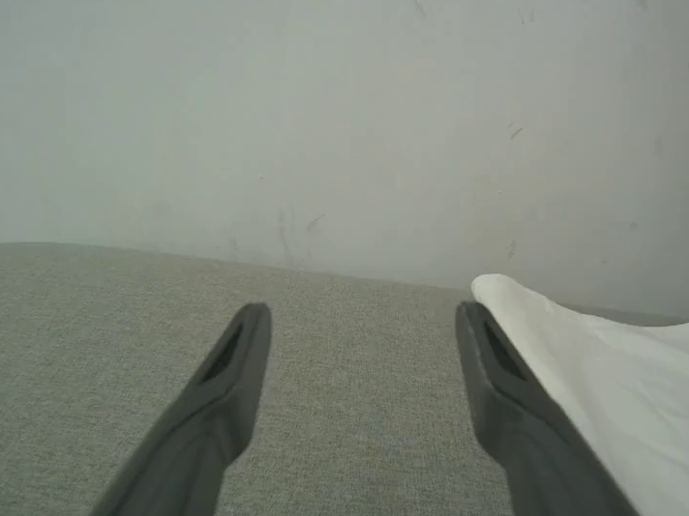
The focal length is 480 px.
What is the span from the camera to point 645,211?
0.494 m

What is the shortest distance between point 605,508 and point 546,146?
47.4 centimetres

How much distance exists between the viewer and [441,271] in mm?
556

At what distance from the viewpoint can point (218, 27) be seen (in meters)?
0.459

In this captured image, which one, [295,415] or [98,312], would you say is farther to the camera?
[98,312]

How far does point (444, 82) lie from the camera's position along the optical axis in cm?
45.7

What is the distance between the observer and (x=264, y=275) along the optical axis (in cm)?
40.1

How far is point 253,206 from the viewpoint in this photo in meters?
0.544

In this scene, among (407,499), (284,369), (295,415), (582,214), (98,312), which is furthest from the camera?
(582,214)

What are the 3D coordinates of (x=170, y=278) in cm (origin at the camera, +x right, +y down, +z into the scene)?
(-13.6, 1.6, 38.7)

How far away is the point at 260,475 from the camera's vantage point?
216 mm

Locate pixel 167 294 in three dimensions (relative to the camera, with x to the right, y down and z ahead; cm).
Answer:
(-12.9, 2.6, 36.1)

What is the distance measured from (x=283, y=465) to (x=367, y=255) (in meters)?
0.354

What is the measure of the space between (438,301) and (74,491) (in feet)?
0.859

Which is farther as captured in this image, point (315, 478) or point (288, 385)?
point (288, 385)

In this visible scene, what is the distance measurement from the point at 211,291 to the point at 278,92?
22.3 cm

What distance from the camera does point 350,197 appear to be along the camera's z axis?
1.725ft

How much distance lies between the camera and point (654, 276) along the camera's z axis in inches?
20.83

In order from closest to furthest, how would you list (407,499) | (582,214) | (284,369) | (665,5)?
(407,499) < (284,369) < (665,5) < (582,214)

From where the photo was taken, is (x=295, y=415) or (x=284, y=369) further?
(x=284, y=369)

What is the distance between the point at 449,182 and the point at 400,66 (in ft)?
0.425

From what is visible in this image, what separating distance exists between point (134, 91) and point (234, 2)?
141 millimetres

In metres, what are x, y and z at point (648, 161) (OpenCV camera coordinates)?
(0.313, -0.100, 0.469)
